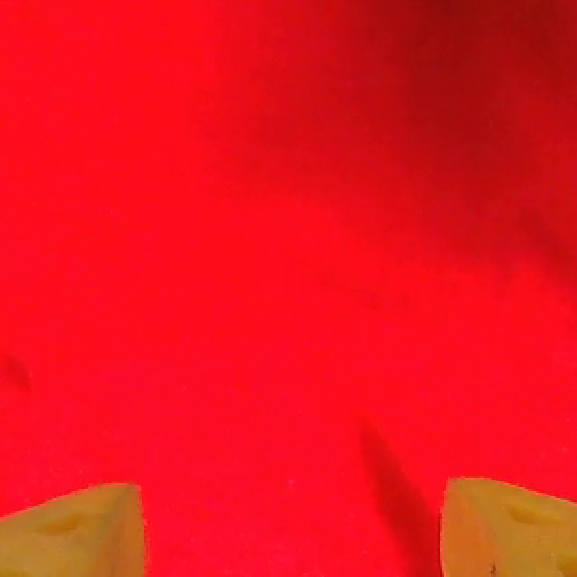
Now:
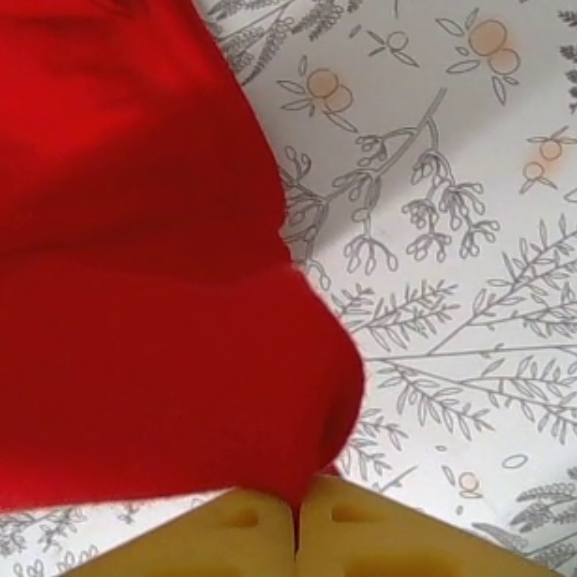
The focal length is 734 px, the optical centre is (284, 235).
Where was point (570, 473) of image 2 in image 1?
out of view
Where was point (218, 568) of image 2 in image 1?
on the gripper
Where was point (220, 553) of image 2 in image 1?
on the gripper
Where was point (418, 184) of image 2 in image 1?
out of view
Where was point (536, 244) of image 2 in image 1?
out of view
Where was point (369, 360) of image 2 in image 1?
out of view
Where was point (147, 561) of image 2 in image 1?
on the gripper
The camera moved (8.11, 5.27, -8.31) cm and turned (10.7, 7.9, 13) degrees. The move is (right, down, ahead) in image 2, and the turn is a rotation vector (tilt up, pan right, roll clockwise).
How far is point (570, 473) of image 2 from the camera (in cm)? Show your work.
Match in image 1: out of view, so can't triangulate
Estimated depth ≈ 23.5 cm
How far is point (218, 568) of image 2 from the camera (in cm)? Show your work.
Match in image 1: it moves with the camera, so can't triangulate
Estimated depth ≈ 7.1 cm
